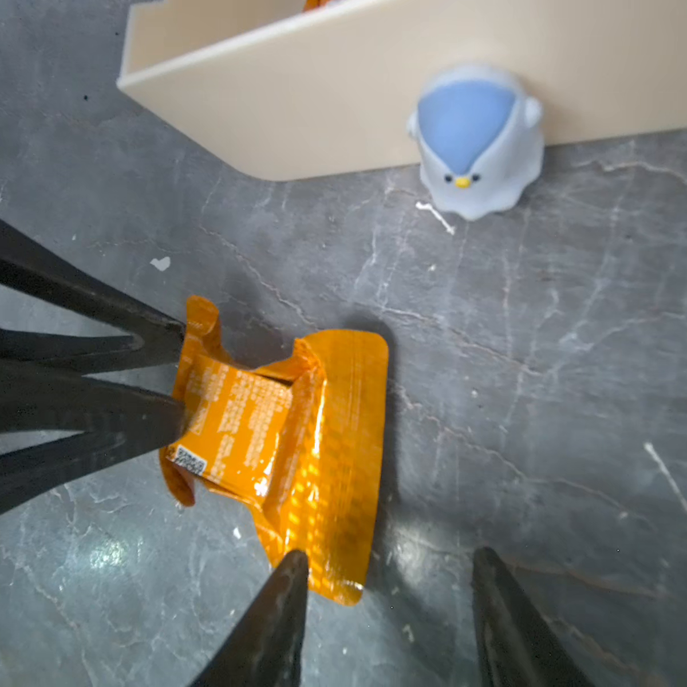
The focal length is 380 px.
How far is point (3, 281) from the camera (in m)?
0.105
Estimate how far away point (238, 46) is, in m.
0.082
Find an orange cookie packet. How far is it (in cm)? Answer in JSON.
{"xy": [281, 442], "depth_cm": 10.6}
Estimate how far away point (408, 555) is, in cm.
10.5
